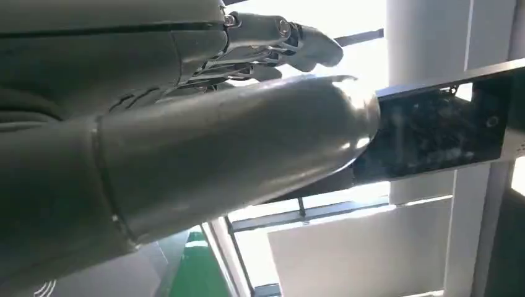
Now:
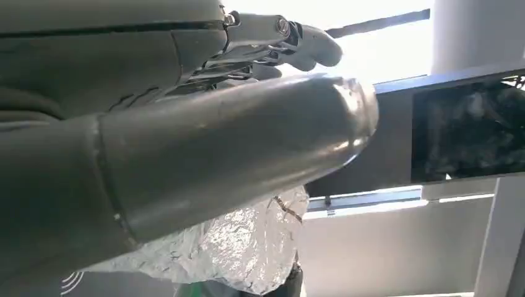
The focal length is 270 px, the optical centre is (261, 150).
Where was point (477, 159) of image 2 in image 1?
[406, 160]
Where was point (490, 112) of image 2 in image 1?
[410, 120]
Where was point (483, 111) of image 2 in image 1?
[405, 119]
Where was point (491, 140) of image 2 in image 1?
[415, 144]
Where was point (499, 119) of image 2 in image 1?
[419, 126]
